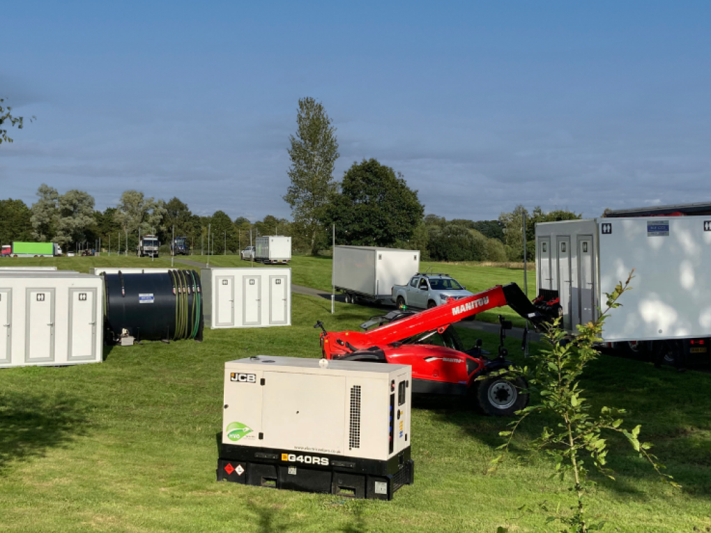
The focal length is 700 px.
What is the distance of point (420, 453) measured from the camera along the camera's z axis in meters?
11.2

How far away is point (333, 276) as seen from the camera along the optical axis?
41101 mm

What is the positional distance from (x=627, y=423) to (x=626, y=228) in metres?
4.36

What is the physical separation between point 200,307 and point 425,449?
14512mm

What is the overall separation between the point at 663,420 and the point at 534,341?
9.71 m

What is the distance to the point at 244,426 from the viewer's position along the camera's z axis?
30.0 feet

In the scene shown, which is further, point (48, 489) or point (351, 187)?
point (351, 187)

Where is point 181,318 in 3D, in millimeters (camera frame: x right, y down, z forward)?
(-5961, 1792, 23971)

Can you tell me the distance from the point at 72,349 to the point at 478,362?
1197cm

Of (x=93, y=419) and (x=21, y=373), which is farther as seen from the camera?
(x=21, y=373)

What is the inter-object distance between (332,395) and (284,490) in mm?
1418

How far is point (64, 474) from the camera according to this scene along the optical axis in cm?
911

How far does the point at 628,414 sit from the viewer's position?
14.1m

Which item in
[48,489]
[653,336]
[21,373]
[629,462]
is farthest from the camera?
[21,373]

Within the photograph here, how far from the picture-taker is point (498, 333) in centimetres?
2646

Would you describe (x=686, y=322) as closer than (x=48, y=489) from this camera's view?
No

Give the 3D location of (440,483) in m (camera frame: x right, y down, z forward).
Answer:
(1.15, 2.95, 9.50)

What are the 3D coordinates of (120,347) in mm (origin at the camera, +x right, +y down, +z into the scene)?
(-7682, 2648, 22917)

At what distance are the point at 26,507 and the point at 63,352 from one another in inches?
508

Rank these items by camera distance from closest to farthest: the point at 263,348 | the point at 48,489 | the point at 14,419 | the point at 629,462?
the point at 48,489, the point at 629,462, the point at 14,419, the point at 263,348

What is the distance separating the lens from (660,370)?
1722cm

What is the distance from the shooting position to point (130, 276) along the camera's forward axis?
2417 centimetres

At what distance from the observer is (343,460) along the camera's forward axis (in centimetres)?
870
